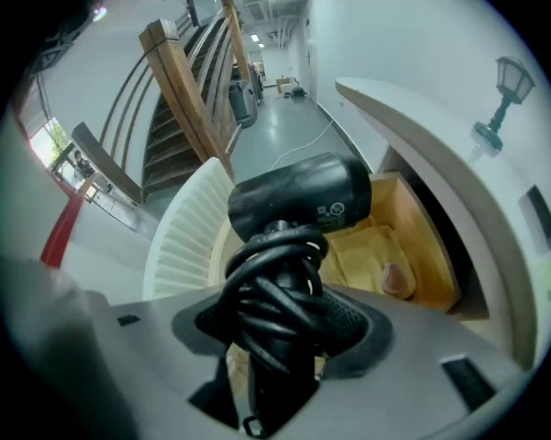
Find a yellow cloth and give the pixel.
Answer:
(366,248)

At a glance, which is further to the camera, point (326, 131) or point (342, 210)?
point (326, 131)

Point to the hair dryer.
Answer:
(301, 202)

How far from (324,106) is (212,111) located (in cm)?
157.2

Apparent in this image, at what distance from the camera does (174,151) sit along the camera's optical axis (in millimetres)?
1142

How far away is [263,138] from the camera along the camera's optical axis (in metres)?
1.421

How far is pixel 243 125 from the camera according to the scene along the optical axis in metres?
1.568

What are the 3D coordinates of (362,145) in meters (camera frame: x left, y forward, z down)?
(-0.717, 0.899, -0.621)

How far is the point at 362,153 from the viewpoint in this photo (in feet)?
3.046

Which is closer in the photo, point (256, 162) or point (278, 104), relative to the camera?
point (256, 162)

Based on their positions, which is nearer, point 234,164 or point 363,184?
point 363,184

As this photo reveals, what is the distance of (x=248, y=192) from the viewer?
0.359ft

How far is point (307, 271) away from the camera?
0.283 ft

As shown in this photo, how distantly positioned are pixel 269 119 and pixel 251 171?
48.46 inches

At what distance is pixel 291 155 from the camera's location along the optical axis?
3.903 feet

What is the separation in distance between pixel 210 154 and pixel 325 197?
103.7 centimetres

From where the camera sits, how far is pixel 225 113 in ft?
3.837

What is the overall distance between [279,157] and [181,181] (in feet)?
3.612

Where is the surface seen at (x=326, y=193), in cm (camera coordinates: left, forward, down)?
(-3.8, 9.7, -2.0)

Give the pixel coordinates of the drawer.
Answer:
(423,237)
